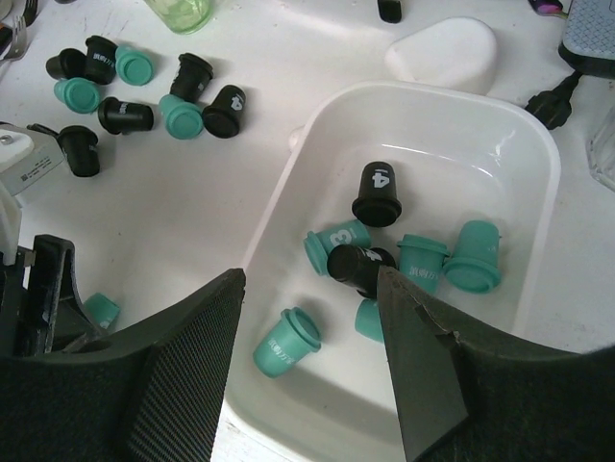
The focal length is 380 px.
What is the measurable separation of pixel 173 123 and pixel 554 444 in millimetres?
360

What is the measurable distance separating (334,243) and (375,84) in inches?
4.61

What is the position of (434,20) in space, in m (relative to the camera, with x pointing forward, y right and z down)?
(0.355, 0.118, -0.201)

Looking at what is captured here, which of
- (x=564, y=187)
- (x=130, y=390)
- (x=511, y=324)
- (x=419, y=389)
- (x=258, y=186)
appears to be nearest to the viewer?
(x=130, y=390)

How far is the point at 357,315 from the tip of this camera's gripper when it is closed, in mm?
120

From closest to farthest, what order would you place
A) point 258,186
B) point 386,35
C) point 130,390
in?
1. point 130,390
2. point 258,186
3. point 386,35

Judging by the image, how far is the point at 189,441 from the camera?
0.09 metres

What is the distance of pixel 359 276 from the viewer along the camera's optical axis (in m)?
0.24

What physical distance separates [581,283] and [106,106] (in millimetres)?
426

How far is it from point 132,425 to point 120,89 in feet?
1.44

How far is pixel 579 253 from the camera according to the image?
0.26 meters

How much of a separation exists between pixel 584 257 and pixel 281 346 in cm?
21.9

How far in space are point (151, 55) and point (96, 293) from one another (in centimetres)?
27.1

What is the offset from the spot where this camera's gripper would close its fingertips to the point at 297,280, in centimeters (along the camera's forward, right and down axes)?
(14.6, -0.4, 1.9)

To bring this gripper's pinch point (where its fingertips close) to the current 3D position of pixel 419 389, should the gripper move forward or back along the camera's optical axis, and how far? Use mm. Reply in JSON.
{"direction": "back", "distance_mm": 56}

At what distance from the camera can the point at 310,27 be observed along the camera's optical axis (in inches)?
15.22

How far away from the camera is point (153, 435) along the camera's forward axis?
0.231 feet

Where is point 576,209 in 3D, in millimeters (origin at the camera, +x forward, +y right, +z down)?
(272, 193, -17)

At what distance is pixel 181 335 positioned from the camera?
0.08 m

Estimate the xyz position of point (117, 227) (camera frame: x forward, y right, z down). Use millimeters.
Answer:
(351, -180, -5)

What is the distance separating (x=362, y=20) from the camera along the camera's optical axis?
37.4cm

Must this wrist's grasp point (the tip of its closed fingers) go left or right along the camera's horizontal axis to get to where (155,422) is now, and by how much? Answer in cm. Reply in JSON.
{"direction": "left", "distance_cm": 2.4}

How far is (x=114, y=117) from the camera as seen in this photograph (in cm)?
36.4

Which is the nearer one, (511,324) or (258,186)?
(511,324)

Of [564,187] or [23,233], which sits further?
[23,233]

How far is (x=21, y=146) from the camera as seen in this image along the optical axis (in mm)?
187
